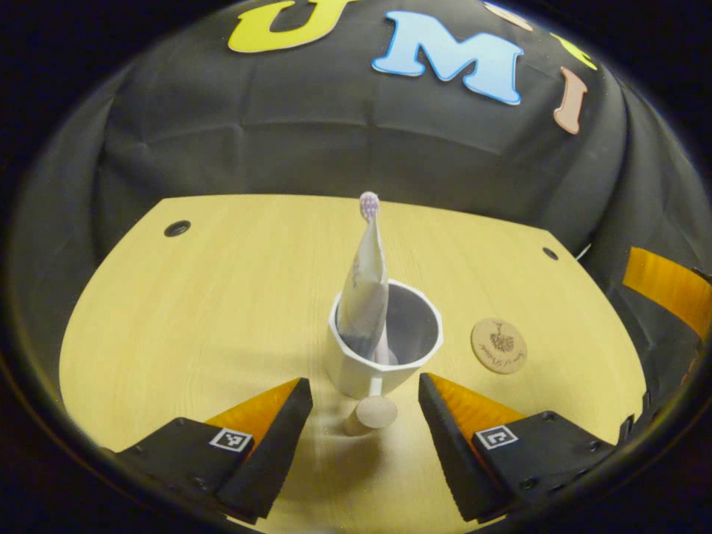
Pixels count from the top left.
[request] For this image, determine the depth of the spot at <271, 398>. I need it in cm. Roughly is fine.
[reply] 11
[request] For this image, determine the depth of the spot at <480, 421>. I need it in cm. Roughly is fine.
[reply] 7
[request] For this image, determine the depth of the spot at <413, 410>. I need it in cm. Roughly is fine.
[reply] 19
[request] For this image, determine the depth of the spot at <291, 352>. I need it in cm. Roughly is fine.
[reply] 23
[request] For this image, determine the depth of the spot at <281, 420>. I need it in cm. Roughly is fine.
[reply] 9
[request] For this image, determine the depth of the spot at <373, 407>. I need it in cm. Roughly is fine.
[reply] 11
